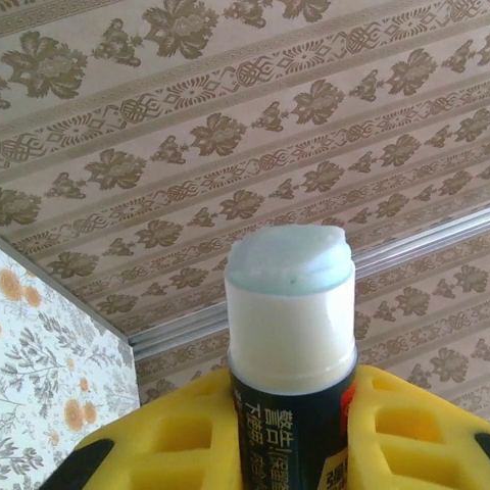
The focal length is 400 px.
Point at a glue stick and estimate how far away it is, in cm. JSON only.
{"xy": [289, 275], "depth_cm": 6.5}
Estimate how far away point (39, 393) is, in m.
0.45
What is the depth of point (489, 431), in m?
0.06
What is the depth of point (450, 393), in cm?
72.3
